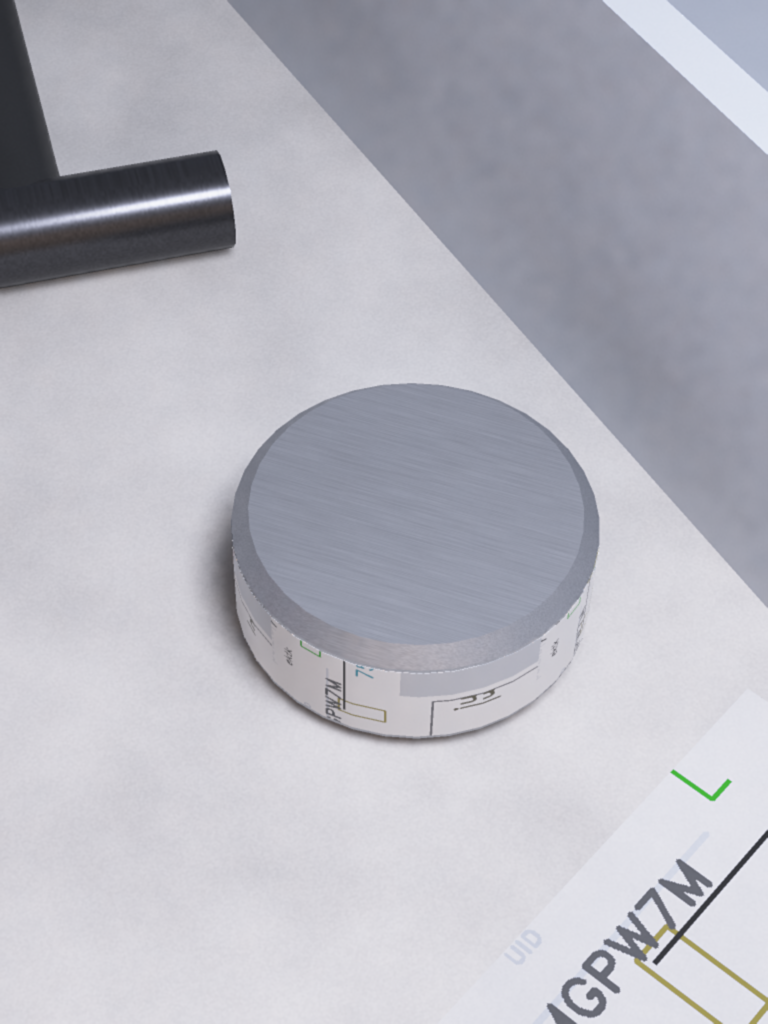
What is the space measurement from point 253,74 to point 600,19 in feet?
0.62

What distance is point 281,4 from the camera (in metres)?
0.61

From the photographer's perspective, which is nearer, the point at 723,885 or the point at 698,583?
the point at 723,885

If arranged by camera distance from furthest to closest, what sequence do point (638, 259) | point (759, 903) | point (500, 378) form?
point (500, 378) → point (638, 259) → point (759, 903)

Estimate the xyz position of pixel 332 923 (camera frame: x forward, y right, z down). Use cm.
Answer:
(44.2, -1.1, 8.9)

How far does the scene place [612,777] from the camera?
466mm

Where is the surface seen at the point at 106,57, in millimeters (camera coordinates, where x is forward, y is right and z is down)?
(624, -84, -138)

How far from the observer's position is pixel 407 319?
0.56m

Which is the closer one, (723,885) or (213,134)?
(723,885)

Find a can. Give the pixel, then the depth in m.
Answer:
[414, 559], 0.460 m

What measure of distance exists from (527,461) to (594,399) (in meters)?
0.06

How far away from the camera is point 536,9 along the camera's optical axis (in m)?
0.48

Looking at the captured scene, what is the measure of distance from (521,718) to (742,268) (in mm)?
115

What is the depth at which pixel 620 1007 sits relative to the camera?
1.411 ft

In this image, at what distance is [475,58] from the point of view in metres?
0.51

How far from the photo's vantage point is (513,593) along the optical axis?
0.45m

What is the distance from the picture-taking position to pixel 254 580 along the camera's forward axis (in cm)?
45.9
